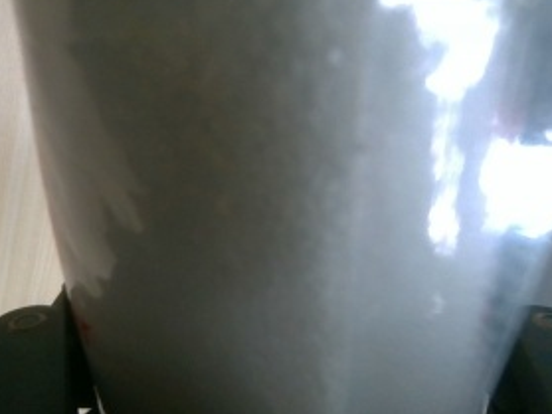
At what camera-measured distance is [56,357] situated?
61mm

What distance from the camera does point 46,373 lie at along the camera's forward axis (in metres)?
0.058

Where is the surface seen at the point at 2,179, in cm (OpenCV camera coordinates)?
(-13.7, -1.4, 19.9)

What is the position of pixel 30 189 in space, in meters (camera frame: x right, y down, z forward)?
(-0.135, -0.010, 0.221)

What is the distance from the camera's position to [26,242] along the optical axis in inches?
8.96

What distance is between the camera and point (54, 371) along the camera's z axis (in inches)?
2.29

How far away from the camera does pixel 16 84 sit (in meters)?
0.194

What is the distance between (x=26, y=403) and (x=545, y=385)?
0.070 meters

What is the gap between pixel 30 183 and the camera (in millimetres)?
220

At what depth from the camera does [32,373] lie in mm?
57

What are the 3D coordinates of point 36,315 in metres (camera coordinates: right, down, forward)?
(-0.042, 0.019, 0.070)

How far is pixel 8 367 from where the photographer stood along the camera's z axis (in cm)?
5.8

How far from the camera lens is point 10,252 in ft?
0.714
